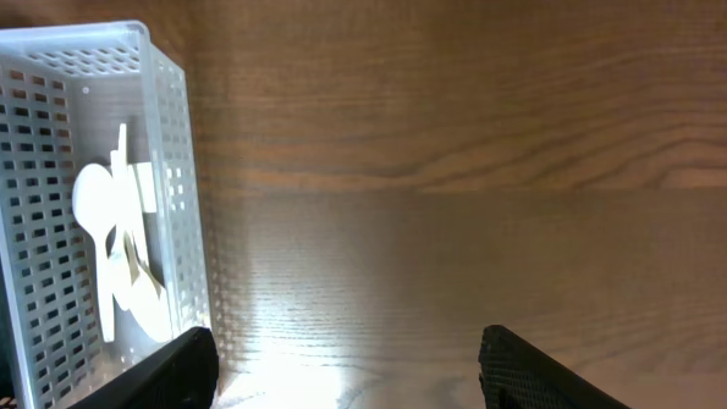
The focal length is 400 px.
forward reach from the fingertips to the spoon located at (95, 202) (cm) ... 25.3
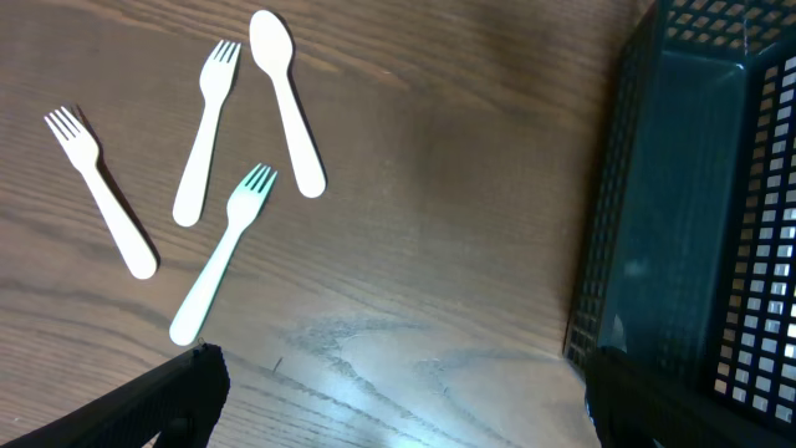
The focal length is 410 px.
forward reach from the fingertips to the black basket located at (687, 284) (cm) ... 18.5
